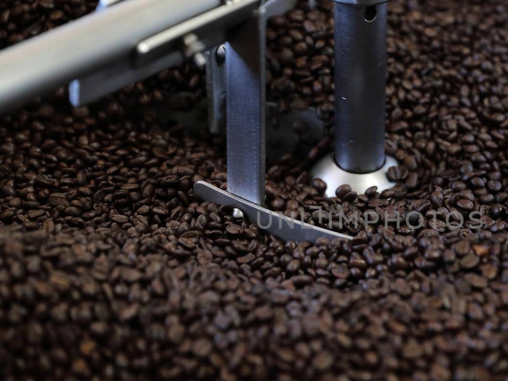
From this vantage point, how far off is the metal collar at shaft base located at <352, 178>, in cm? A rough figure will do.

I'd say 93 cm.

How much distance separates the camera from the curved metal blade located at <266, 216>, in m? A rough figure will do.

The depth is 0.86 m.

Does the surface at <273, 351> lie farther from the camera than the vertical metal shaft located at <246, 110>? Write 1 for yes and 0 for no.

0

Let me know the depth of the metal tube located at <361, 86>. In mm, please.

The camera is 896 mm from the metal tube located at <361, 86>.

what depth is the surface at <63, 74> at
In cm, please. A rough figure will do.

Around 72 cm.

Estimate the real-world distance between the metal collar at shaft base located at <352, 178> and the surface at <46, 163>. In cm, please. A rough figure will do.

The distance is about 22 cm.

